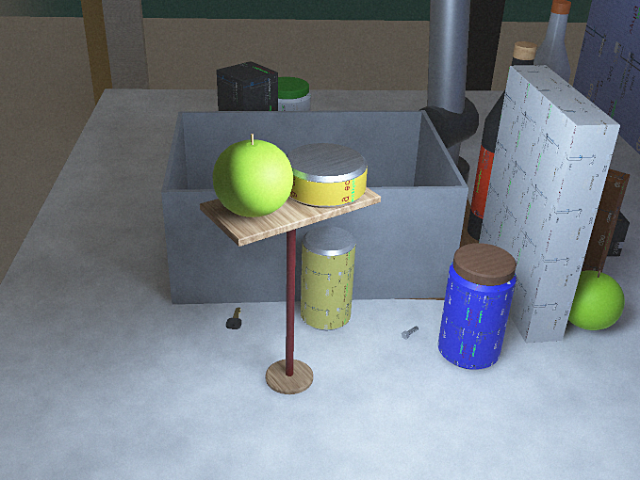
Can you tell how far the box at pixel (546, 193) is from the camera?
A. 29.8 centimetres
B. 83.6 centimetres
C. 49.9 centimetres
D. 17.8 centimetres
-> B. 83.6 centimetres
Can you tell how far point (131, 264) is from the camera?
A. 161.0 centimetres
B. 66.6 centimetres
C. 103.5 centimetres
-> C. 103.5 centimetres
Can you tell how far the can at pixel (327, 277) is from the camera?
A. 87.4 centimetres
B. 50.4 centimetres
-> A. 87.4 centimetres
